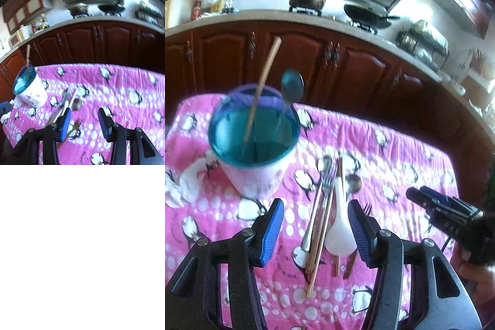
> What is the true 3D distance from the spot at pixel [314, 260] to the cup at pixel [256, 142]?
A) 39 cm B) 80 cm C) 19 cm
C)
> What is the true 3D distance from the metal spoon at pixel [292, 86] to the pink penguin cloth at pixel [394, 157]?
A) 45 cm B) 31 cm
B)
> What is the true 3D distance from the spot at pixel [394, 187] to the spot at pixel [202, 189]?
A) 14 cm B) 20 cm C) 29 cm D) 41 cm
D)
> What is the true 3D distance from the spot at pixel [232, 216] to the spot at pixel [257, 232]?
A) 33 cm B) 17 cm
B)
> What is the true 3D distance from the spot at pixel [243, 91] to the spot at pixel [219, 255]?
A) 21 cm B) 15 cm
A)
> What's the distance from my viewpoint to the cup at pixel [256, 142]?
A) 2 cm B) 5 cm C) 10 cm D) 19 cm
D)
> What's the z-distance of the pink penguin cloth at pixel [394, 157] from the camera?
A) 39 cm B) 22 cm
A)
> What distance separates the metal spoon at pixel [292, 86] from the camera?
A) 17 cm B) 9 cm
A)
